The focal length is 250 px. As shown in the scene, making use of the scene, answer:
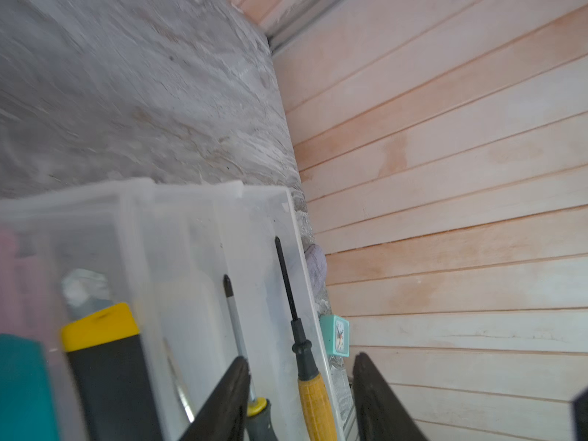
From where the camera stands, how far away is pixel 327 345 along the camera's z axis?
16.62 inches

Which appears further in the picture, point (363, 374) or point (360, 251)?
point (360, 251)

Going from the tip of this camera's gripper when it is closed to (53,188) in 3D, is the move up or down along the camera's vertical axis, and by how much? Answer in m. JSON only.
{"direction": "up", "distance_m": 0.076}

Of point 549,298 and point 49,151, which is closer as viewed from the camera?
point 49,151

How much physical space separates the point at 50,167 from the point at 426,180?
49.0 cm

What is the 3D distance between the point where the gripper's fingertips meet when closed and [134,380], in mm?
95

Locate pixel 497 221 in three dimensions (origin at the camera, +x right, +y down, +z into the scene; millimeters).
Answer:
(333, 1, 393)

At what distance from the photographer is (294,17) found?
49.7 centimetres

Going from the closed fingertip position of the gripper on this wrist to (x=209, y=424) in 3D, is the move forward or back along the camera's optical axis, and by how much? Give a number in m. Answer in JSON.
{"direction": "back", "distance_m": 0.030}

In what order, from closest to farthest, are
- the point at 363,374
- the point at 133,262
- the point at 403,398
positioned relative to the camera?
1. the point at 363,374
2. the point at 133,262
3. the point at 403,398

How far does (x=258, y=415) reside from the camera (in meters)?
0.14

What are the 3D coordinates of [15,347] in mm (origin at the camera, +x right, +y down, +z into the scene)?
(-116, 49, 104)

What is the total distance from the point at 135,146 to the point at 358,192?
15.28 inches

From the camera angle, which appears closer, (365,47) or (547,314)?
(547,314)

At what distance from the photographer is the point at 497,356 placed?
1.357ft

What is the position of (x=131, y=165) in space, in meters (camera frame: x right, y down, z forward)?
(-0.153, -0.048, 0.238)

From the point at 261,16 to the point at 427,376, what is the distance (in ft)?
2.43

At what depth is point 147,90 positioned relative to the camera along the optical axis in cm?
26.8

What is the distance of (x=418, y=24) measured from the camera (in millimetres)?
418

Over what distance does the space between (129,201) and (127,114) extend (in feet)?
0.61

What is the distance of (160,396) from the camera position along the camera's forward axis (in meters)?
0.14

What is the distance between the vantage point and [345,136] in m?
0.51

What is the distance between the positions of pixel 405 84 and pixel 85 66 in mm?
448

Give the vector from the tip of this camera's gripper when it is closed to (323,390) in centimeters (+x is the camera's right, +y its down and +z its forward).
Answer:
(2.2, 7.4, 10.2)

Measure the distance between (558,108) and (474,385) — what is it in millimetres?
444

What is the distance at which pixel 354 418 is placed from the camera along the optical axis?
0.48 meters

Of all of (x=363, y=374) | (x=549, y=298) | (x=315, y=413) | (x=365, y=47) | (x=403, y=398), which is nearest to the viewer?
(x=363, y=374)
